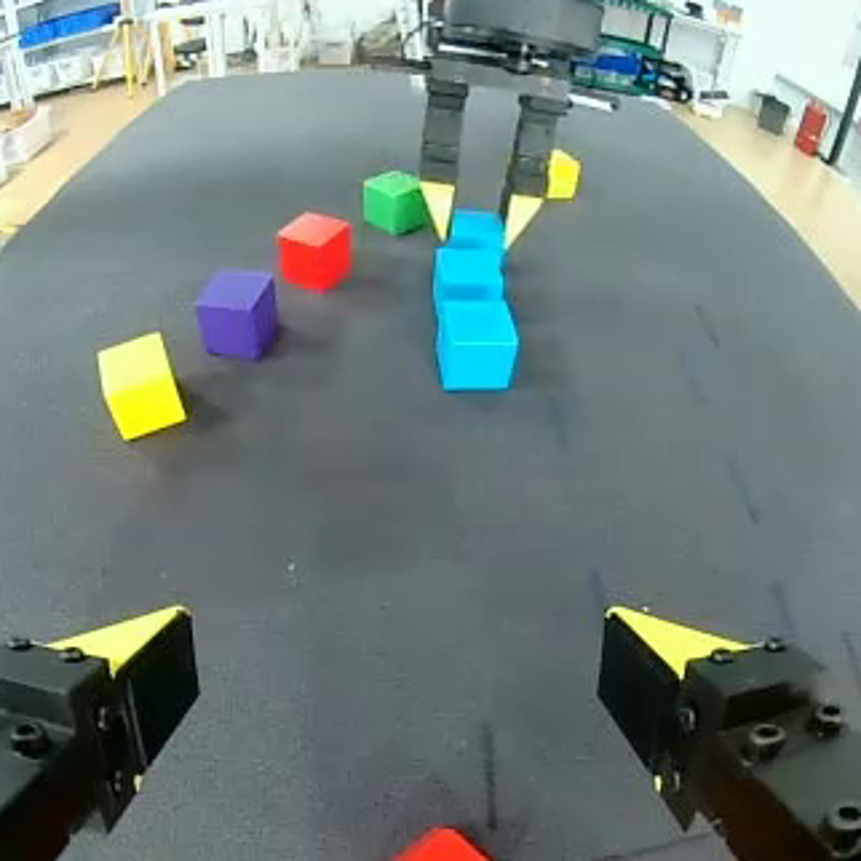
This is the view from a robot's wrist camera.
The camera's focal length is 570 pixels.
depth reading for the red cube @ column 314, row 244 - 11.1 inches.
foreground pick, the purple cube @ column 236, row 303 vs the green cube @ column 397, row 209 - The purple cube.
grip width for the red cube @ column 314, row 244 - 1.6 inches.
